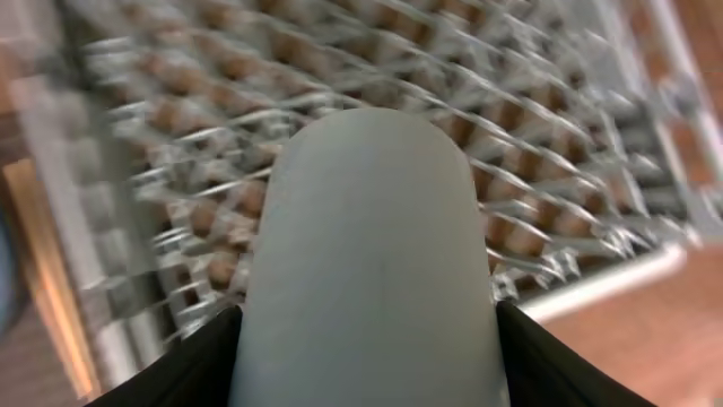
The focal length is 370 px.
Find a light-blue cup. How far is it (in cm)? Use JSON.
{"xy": [367, 204], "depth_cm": 8.2}
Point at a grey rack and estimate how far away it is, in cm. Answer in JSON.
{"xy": [170, 147], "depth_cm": 34.7}
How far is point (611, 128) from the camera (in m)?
0.372
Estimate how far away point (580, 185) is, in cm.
37.0
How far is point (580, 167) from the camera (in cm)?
37.1
